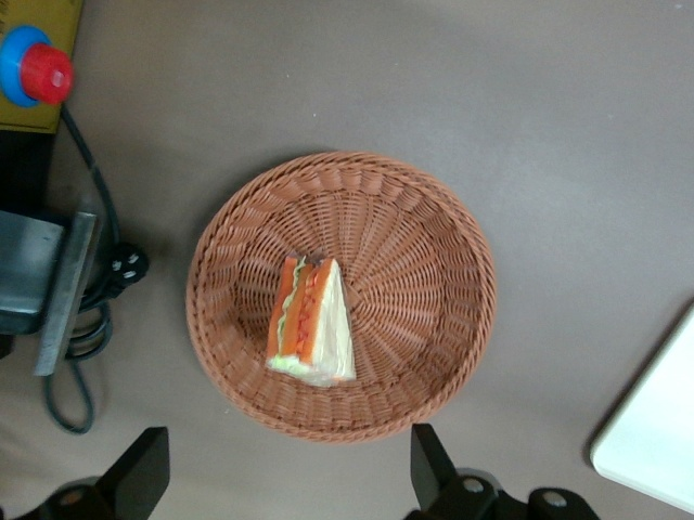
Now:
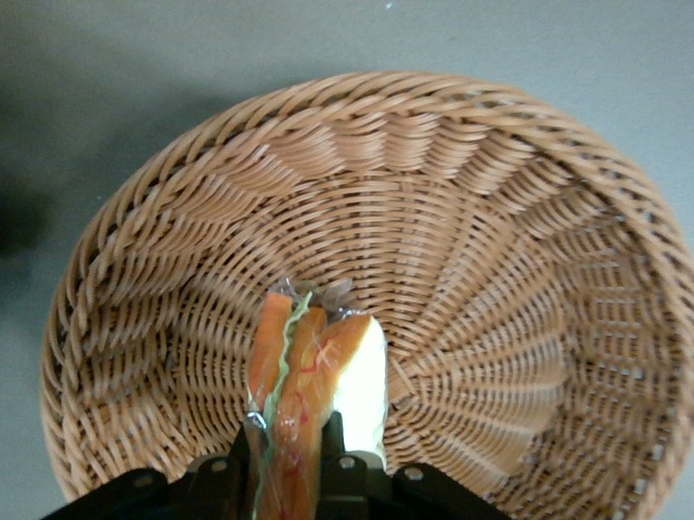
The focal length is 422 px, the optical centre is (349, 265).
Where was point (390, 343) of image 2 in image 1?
[344, 275]
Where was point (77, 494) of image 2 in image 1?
[208, 362]
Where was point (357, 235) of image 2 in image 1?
[318, 224]
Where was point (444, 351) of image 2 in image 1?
[371, 275]
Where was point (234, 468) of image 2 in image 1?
on the gripper
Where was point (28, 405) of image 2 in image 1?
[169, 337]
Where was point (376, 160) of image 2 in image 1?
[320, 188]
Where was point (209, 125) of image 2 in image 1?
[245, 188]
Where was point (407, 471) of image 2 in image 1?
on the gripper
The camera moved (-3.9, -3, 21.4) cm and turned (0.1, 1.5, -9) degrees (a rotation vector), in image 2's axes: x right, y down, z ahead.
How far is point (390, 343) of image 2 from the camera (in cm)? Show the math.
In image 1: (344, 275)
Lens distortion: small
Without the rotation = (344, 275) rotated by (-0.1, -1.5, 9) degrees = (331, 274)
Parallax in y = 274 - 343 = -69 px
Pixels from centre = 274 - 265 = 9 px
Depth = (focal length * move down - pixels from centre * move ahead) / parallax = (422 * (-3) - 9 * 21.4) / (-69) = (-1266 - 192.6) / (-69) = -1458.6 / (-69) = 21.1 cm
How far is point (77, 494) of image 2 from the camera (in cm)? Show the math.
In image 1: (208, 362)
Lens distortion: small
Without the rotation = (208, 362) rotated by (-0.1, -1.5, 9) degrees = (182, 339)
Parallax in y = 339 - 494 = -155 px
Pixels from centre = 339 - 265 = 74 px
Depth = (focal length * move down - pixels from centre * move ahead) / parallax = (422 * (-3) - 74 * 21.4) / (-155) = (-1266 - 1583.6) / (-155) = -2849.6 / (-155) = 18.4 cm
